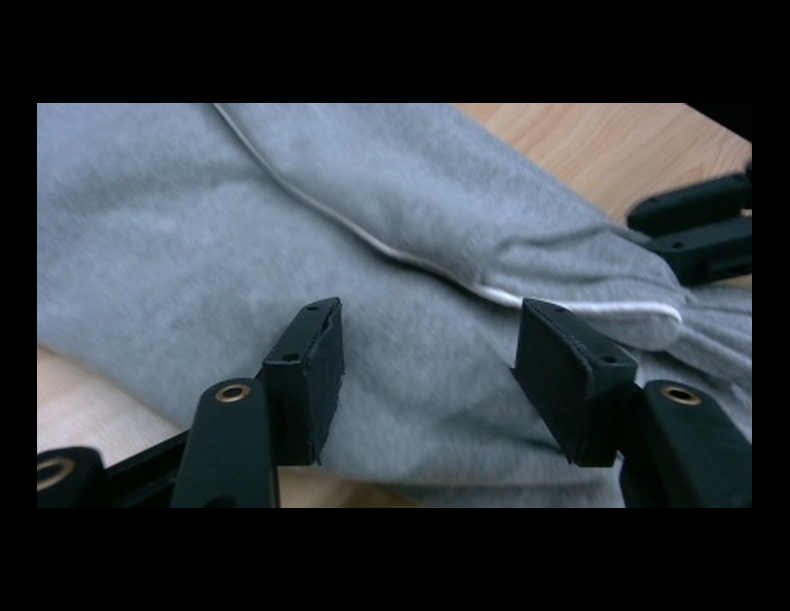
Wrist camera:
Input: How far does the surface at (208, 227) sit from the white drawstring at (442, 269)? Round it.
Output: 0.10m
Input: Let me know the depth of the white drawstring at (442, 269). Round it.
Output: 0.15m
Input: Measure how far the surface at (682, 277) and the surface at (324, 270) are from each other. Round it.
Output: 0.14m
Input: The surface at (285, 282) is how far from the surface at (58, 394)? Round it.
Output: 0.09m
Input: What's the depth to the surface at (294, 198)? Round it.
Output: 0.17m
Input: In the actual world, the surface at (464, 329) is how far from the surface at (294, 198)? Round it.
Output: 0.10m
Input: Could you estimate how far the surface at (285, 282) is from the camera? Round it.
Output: 0.14m
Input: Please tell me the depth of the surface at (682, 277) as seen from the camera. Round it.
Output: 0.14m
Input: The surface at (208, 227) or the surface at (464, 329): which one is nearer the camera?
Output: The surface at (464, 329)
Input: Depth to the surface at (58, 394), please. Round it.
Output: 0.13m
